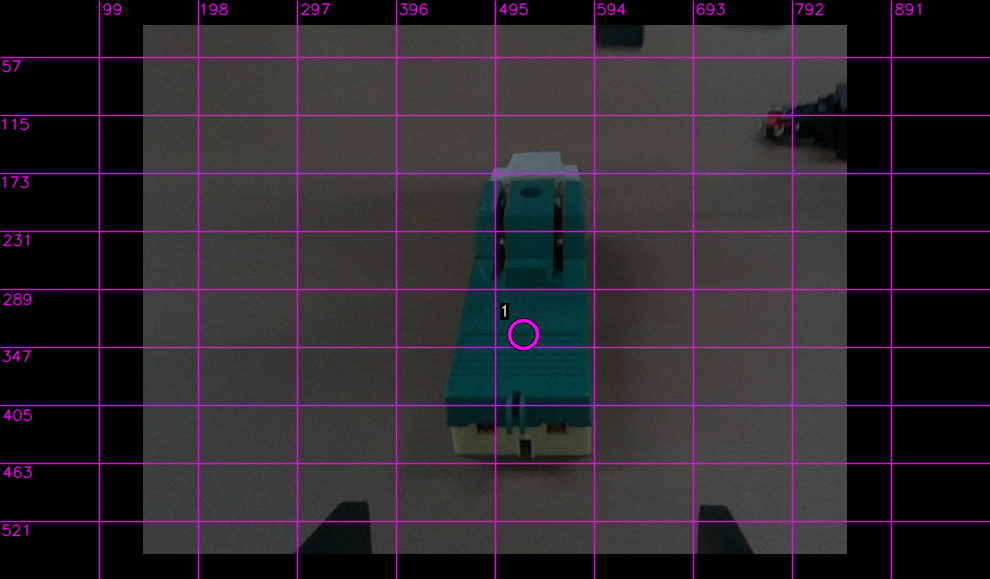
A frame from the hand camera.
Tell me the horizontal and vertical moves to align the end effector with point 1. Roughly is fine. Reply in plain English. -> 0 cm to the left and 6 cm up, roughly.
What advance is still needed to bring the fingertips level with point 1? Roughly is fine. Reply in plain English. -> Around 2 cm to go.
